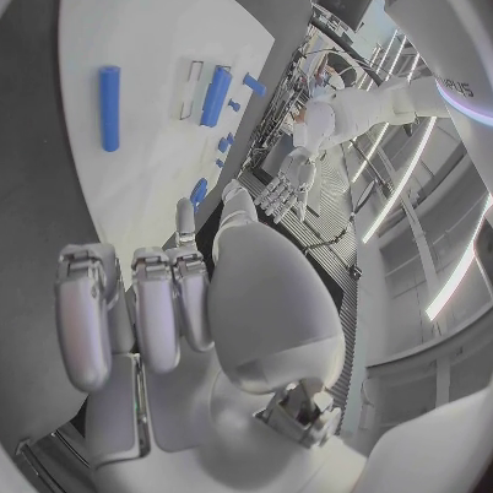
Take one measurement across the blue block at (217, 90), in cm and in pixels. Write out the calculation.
Real size ≈ 6.1 cm
Endpoints: (206, 125), (225, 69)
Apparent size = √((225 − 206)² + (125 − 69)²) = 59 px
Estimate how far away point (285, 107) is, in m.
0.68
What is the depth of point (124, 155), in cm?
13.1
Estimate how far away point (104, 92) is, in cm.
7.1
